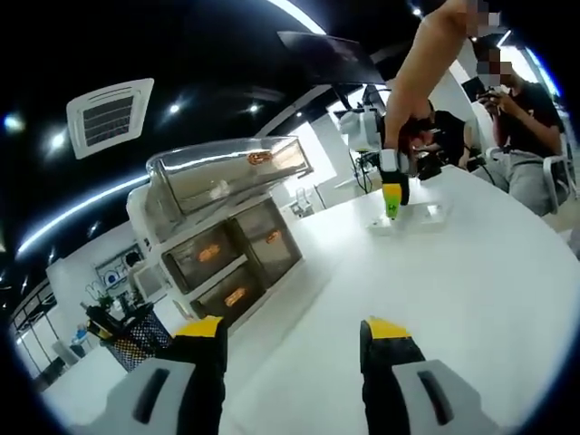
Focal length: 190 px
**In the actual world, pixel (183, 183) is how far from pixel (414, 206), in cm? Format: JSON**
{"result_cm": 38.8}

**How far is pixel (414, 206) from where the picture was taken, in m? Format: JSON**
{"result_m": 0.330}

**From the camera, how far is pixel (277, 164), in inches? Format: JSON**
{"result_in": 8.8}

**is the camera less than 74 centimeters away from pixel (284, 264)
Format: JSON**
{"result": true}

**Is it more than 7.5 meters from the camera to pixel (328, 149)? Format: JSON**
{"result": false}

